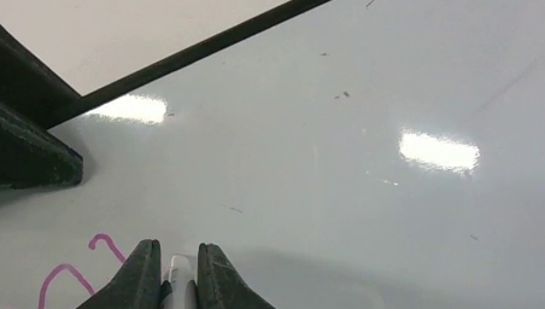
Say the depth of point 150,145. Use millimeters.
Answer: About 182 mm
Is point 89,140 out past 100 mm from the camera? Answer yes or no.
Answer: Yes
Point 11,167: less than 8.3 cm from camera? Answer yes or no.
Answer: No
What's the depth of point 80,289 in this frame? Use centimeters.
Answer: About 18.0 cm
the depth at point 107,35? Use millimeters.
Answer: About 459 mm
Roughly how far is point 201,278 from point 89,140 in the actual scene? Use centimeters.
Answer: About 9.0 cm
